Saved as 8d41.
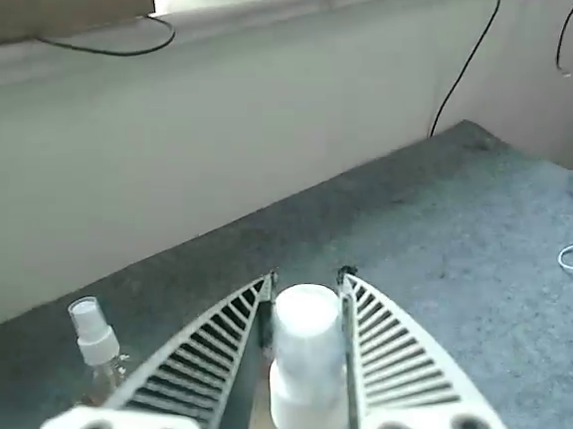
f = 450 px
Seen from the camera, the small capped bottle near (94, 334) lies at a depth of 28.8 centimetres.
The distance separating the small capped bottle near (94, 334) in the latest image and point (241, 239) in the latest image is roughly 26.5 centimetres.
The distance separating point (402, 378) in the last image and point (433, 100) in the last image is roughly 64.5 centimetres.
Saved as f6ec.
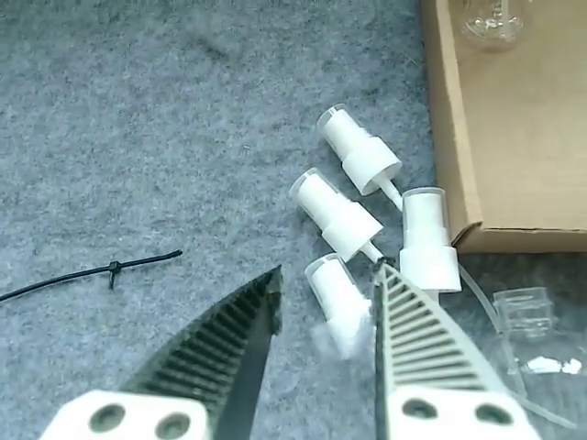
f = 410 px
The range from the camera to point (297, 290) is 18.8 centimetres.
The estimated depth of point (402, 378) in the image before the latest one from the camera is 8.9 centimetres.
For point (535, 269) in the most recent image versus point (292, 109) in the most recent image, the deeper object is point (292, 109) in the most recent image.
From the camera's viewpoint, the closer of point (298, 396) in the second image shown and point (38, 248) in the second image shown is point (298, 396) in the second image shown.
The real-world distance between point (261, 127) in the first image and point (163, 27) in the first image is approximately 17.7 centimetres.
